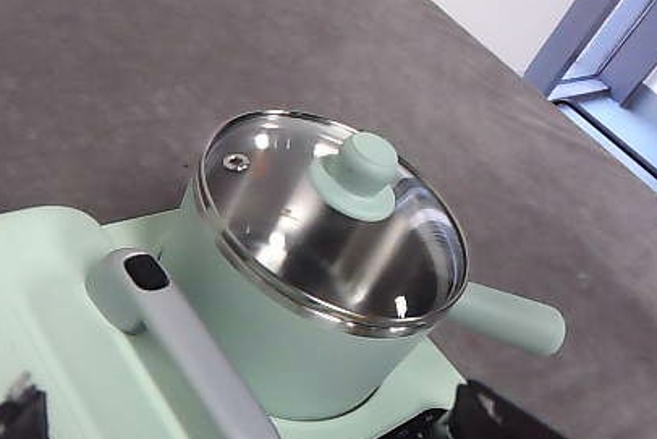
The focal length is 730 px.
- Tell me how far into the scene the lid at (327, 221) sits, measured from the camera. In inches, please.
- Roughly 14.7 in.
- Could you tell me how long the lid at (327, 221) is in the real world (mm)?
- My estimate is 154 mm.
